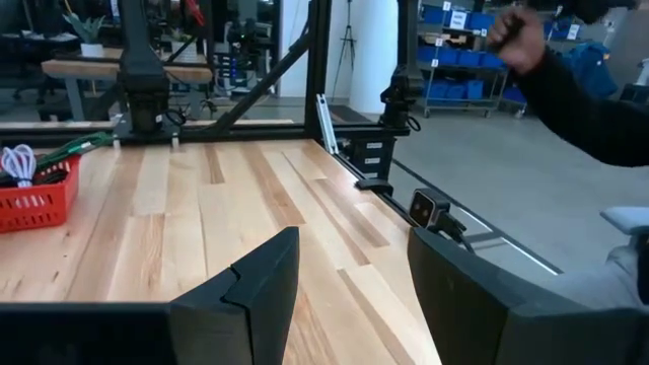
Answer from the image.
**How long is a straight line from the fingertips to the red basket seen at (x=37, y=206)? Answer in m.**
0.43

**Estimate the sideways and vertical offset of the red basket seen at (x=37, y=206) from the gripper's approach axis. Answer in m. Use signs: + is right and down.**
[-0.34, 0.09]

